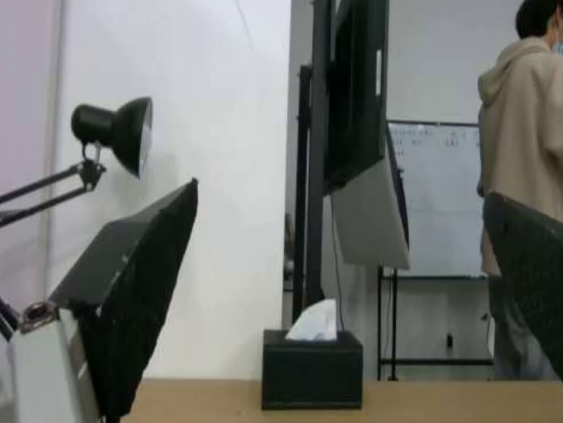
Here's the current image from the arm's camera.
From the lens, point column 449, row 45 is about 311 cm away.
The distance from point column 248, row 162 to the whiteboard at column 434, row 196 is 232 cm.
The image puts point column 248, row 162 at a depth of 89 cm.
The range from the camera to the whiteboard at column 434, row 196 is 283 cm.
